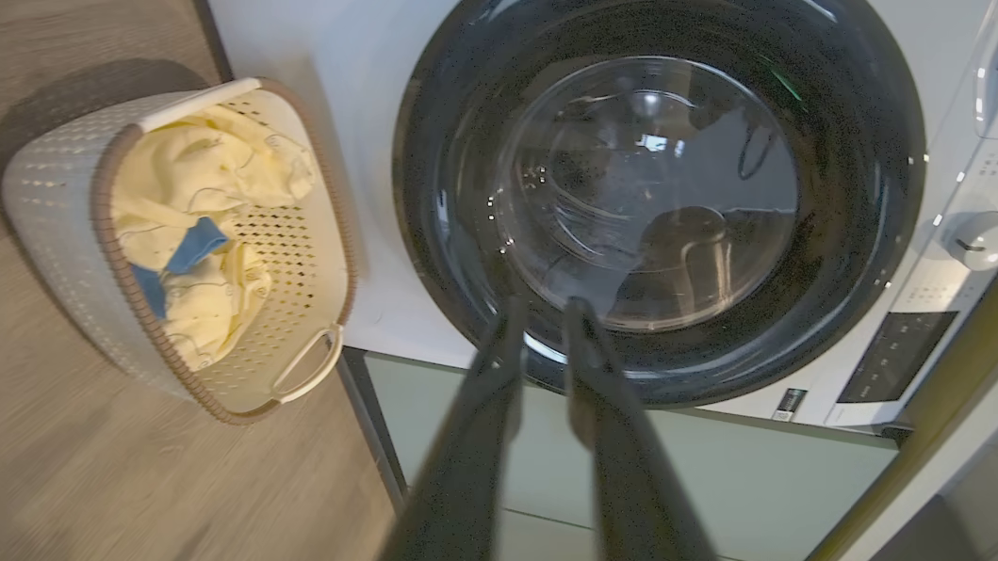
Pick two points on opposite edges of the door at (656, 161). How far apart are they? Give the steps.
True span ≈ 45.7 cm
Endpoints: (395, 161), (922, 161)
Span in the image = 922 - 395 = 527 px
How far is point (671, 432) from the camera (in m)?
0.649
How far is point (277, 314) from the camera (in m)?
0.532
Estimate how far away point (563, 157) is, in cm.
47.2
